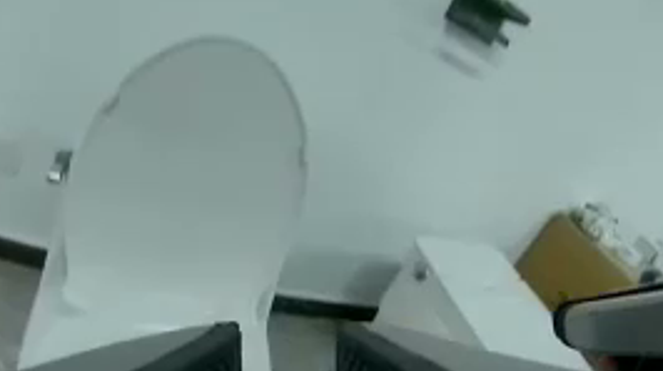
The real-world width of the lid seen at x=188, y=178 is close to 13.6 inches.
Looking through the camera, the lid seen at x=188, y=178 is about 21.4 inches away.
